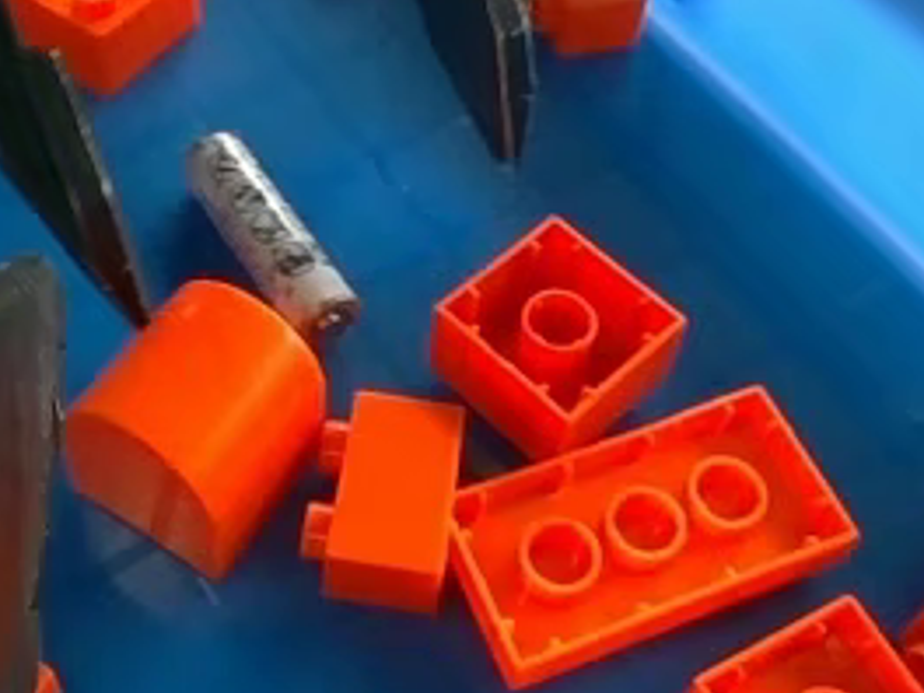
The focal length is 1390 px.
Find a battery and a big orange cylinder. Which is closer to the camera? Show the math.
Battery: at (229, 183), depth: about 25.7 cm
Big orange cylinder: at (190, 435), depth: about 20.4 cm
Compare the depths: 20.4 < 25.7
Answer: big orange cylinder
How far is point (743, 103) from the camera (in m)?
0.288
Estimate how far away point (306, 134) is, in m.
0.281
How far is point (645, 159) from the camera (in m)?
0.279
